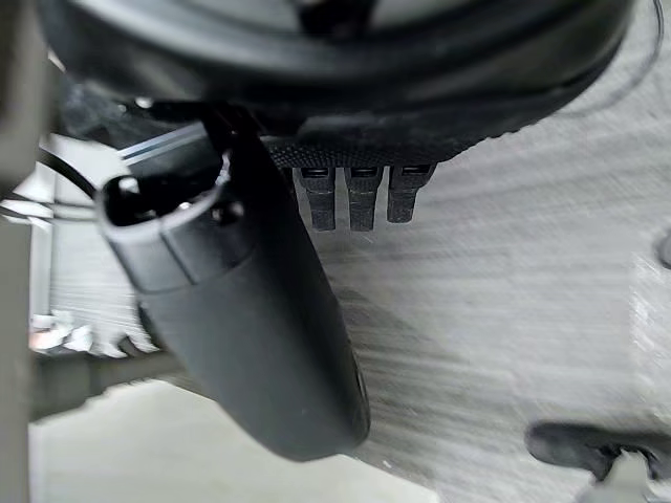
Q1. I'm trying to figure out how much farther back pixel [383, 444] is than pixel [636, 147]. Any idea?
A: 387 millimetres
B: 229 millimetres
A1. B: 229 millimetres

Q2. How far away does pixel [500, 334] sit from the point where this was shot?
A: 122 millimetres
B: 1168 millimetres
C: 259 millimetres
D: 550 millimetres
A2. D: 550 millimetres

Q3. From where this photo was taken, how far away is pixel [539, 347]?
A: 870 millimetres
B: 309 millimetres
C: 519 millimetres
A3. C: 519 millimetres

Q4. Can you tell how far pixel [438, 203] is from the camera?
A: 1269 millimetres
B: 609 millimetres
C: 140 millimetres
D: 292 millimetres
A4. B: 609 millimetres

